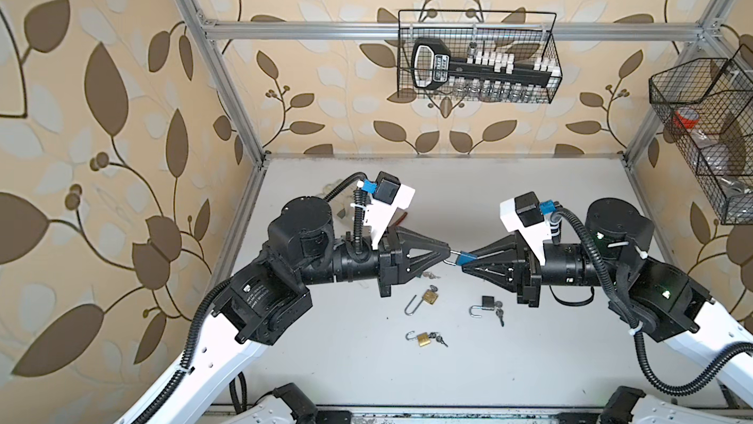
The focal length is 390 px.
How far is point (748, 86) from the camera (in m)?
0.781
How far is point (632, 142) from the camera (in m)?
1.213
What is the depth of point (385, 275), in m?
0.475
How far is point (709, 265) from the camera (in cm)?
95.1
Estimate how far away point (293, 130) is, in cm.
120.1
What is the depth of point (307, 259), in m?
0.455
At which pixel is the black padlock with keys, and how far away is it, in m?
(488, 302), 0.915 m
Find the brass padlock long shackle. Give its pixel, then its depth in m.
(430, 295), 0.933 m
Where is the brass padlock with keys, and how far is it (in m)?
(423, 339), 0.862 m
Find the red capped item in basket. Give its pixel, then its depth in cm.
(686, 117), 89.2 cm
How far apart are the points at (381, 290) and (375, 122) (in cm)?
77.2
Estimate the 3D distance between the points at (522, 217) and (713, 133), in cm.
65.3
